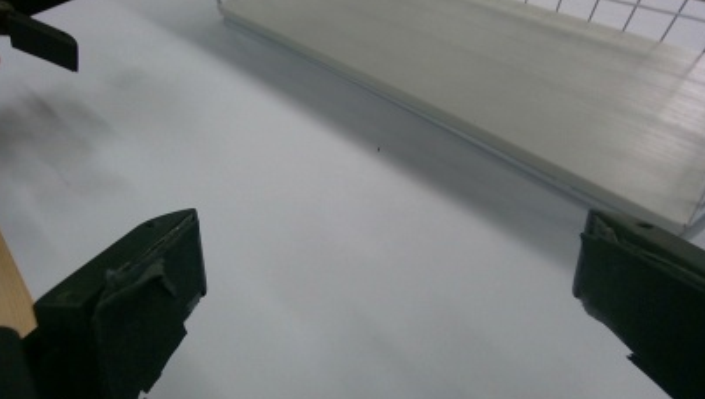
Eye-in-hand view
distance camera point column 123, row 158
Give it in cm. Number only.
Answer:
26.3
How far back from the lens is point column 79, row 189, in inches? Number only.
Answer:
9.8
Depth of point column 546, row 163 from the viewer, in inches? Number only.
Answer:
8.3
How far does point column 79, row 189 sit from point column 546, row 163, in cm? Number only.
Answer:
29.0
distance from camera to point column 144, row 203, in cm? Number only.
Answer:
23.7
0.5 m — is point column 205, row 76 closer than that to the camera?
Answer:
Yes
